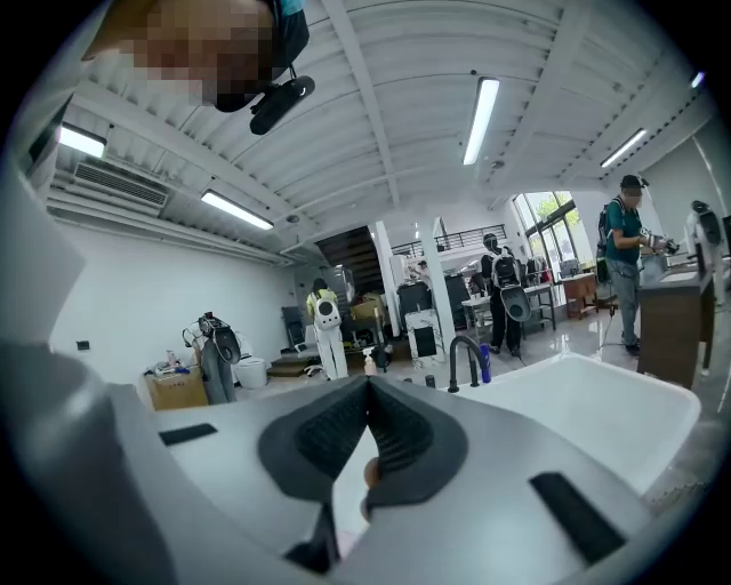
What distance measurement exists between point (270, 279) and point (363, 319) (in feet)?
8.671

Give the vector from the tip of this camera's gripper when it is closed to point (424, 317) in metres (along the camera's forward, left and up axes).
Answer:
(2.324, -0.797, -0.304)

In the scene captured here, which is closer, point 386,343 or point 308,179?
point 308,179

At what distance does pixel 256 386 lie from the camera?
8.107 ft

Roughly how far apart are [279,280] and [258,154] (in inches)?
126.45

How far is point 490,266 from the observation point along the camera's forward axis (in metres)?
2.018

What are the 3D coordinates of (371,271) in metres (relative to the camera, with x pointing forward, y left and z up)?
(4.550, -0.049, 0.564)

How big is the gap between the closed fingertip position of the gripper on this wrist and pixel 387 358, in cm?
303.1

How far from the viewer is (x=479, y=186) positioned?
9.028 feet

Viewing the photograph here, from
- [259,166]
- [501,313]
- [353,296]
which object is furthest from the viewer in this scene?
[353,296]

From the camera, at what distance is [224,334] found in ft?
5.501

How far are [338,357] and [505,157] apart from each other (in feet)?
13.341

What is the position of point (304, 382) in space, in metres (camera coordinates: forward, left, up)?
(2.627, 1.110, -1.520)

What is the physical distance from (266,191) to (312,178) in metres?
0.684

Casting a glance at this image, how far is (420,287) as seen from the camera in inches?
126.60

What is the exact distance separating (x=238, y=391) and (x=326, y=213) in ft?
11.911

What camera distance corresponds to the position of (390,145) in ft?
5.853

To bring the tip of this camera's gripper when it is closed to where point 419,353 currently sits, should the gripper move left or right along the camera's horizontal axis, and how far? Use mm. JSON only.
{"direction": "right", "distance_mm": 742}

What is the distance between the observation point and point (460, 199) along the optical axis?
2.860 m

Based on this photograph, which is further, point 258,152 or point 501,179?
point 501,179

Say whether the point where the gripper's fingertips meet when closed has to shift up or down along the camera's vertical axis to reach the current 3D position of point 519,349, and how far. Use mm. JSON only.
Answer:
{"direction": "down", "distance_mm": 728}

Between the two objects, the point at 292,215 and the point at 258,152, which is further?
the point at 292,215

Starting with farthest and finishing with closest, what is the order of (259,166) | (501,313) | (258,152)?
(501,313)
(259,166)
(258,152)

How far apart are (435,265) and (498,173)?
205.4 cm

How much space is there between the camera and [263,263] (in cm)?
374.8

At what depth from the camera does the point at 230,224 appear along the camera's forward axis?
248.7cm

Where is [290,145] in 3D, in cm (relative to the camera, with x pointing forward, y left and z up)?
(148.9, 89.2, 165.4)
